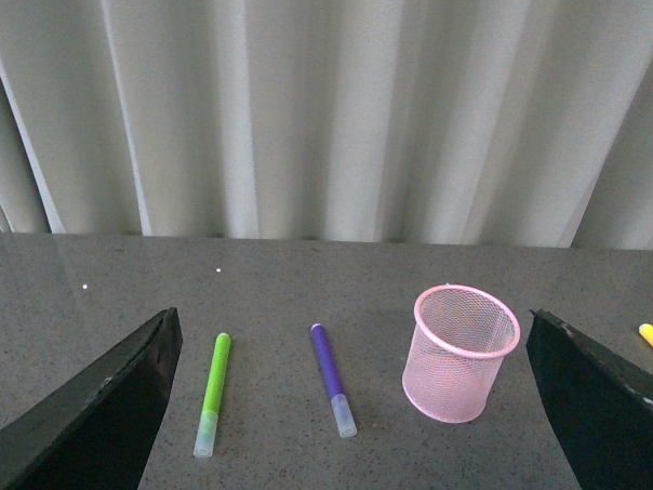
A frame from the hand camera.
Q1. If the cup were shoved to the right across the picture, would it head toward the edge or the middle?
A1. the edge

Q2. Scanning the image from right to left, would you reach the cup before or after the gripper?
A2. before

